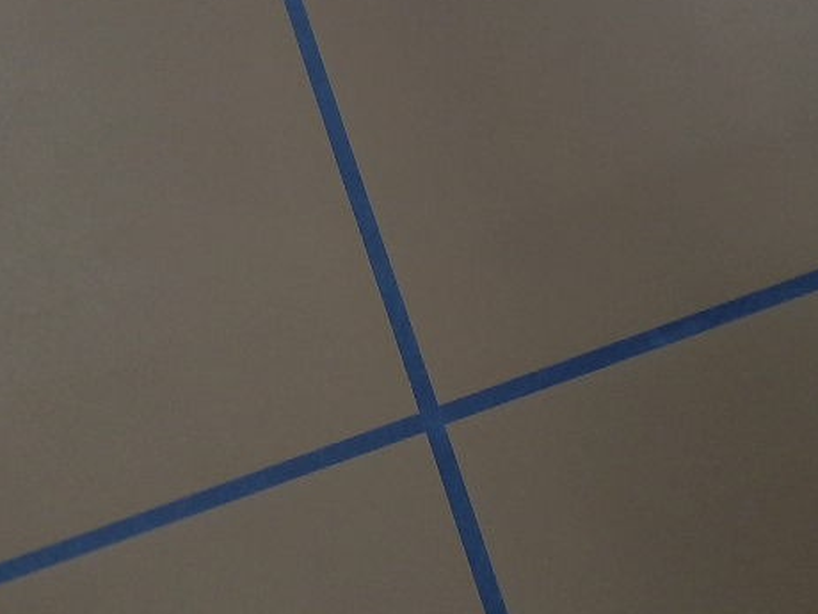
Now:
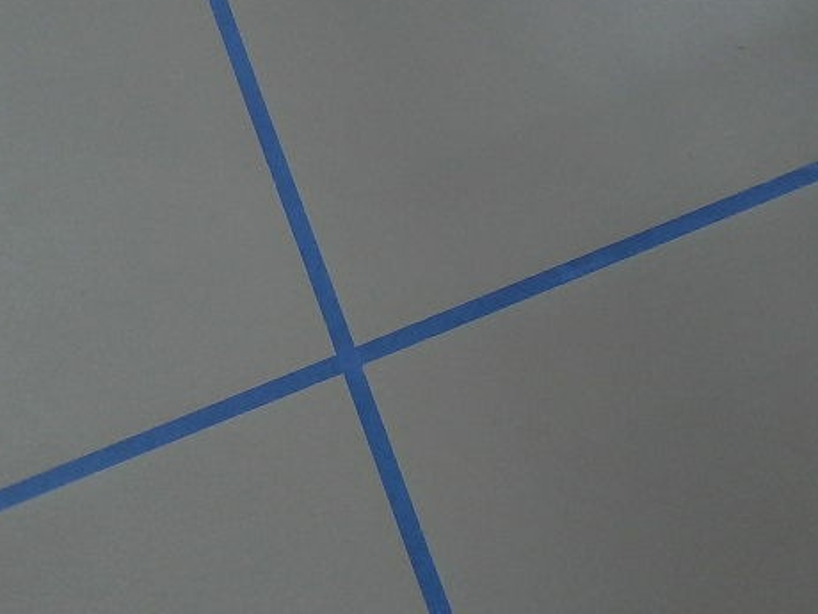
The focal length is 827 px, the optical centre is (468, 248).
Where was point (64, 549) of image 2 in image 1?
[147, 596]
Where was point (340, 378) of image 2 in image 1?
[422, 437]
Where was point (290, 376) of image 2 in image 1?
[373, 433]
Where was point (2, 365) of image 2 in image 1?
[89, 408]
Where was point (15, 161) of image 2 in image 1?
[104, 200]
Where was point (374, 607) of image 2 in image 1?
out of view
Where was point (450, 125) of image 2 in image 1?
[540, 179]
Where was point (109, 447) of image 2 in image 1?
[192, 496]
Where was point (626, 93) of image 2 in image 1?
[725, 151]
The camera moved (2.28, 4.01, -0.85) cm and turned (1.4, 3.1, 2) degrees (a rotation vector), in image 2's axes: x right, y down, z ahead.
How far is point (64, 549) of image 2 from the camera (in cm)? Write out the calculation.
Same point in image 1: (147, 596)
Lens distortion: small
With the camera's turn undone = (147, 596) rotated by (-1.4, -3.1, -2) degrees = (104, 641)
Parallax in y = 641 - 549 = 92 px
Pixels from centre = 641 - 248 = 393 px
Depth = (focal length · move down - pixels from centre · move ahead) / parallax = (827 · 4.01 - 393 · (-0.85)) / 92 = (3316.27 - (-334.05)) / 92 = 3650.32 / 92 = 39.7 cm
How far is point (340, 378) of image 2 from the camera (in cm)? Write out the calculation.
Same point in image 1: (422, 437)
Lens distortion: small
With the camera's turn undone = (422, 437) rotated by (-1.4, -3.1, -2) degrees = (384, 462)
Parallax in y = 462 - 378 = 84 px
Pixels from centre = 462 - 248 = 214 px
Depth = (focal length · move down - pixels from centre · move ahead) / parallax = (827 · 4.01 - 214 · (-0.85)) / 84 = (3316.27 - (-181.9)) / 84 = 3498.17 / 84 = 41.6 cm
